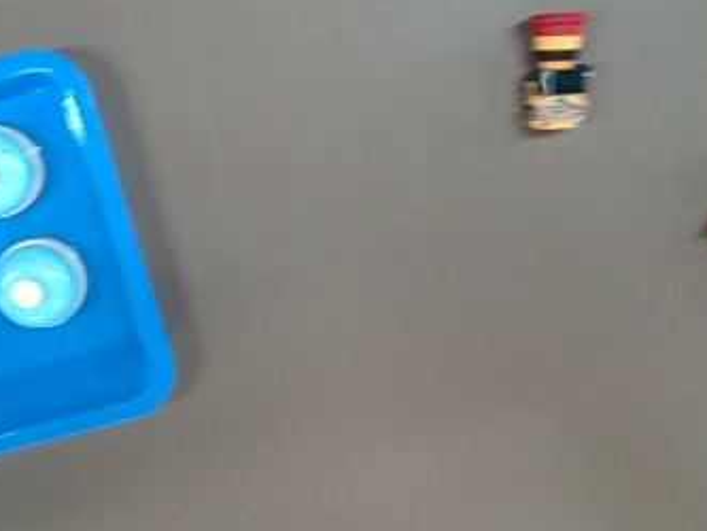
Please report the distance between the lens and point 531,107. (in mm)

573

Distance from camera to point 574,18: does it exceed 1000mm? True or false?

False

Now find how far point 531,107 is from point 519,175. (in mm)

50

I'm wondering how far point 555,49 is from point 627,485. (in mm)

340

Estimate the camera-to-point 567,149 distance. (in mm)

597

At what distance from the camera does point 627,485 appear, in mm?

655

